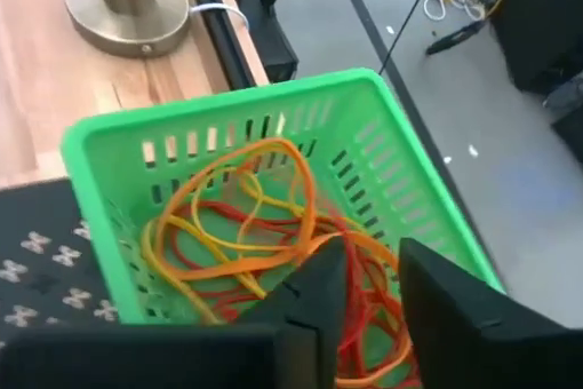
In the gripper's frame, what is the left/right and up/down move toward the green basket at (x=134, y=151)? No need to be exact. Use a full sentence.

Aligning the claw with the green basket at (x=134, y=151) in the gripper frame takes 8 centimeters left and 3 centimeters up.

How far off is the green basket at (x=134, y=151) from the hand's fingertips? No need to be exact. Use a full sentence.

The separation between the fingertips and the green basket at (x=134, y=151) measures 8 centimeters.

